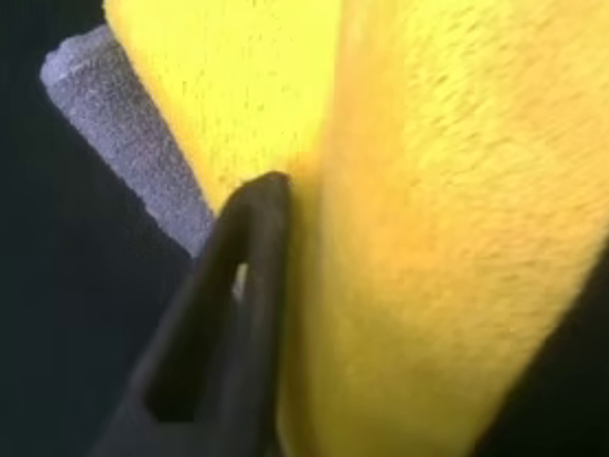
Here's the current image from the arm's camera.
<question>So is the surface at <122, 253> further from the camera than 0.1 m, would you say? Yes or no?</question>
<answer>Yes.</answer>
<question>Report the depth value at the surface at <73, 321>.</question>
<answer>0.228 m.</answer>
<question>Let me know the depth of the surface at <36, 275>.</question>
<answer>0.227 m.</answer>
